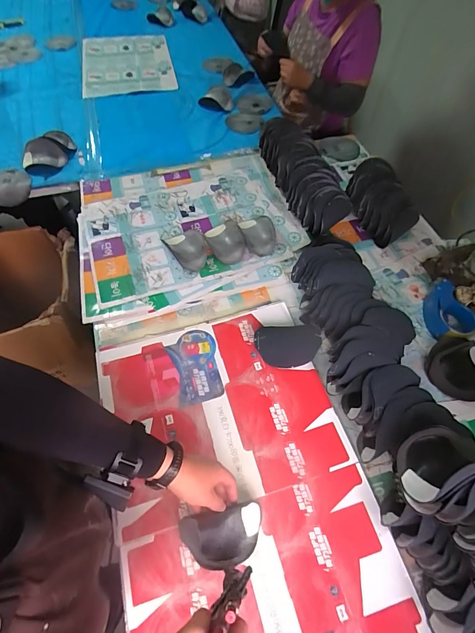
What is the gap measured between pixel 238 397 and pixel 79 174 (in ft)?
3.10

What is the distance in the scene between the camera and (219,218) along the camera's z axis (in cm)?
102.6

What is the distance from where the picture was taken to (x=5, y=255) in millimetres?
1320

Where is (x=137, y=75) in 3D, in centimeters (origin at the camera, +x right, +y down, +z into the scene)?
(-46.6, -112.3, 156.0)

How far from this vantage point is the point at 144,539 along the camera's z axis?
0.59 meters

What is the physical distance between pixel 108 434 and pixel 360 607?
51.3cm

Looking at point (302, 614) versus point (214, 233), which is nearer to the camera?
point (302, 614)

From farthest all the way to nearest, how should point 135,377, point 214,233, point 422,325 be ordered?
point 214,233 > point 422,325 > point 135,377

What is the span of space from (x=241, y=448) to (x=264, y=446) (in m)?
0.05

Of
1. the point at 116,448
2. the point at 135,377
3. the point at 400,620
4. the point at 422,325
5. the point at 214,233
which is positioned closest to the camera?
the point at 116,448

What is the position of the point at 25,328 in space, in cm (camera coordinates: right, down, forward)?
(-63.6, 3.6, 100.3)

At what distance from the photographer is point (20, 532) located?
32.3 centimetres

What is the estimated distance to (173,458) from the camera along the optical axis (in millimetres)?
483

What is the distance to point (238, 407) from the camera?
0.72m

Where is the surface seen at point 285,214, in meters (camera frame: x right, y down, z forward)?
(0.150, -0.321, 1.056)

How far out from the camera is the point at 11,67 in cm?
164.3

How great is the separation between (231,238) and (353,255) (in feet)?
1.09

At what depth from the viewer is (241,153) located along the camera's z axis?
3.989 ft

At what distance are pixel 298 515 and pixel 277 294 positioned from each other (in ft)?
1.69

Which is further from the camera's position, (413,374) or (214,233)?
(214,233)

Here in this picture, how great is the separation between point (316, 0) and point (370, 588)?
2.17 m

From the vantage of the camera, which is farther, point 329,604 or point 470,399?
point 470,399

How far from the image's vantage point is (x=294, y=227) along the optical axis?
1.03m
